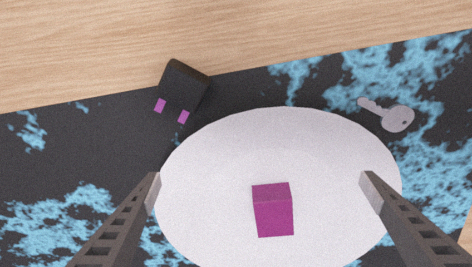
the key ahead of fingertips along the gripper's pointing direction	10.9 cm
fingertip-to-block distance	14.2 cm
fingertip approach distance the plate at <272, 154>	11.1 cm
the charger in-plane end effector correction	5.6 cm to the left; 1.5 cm up
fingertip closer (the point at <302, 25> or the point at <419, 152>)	the point at <302, 25>
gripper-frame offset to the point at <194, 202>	5.9 cm to the left; 12.3 cm down; 11.0 cm forward
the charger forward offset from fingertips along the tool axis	9.3 cm
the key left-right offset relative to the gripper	12.5 cm to the right
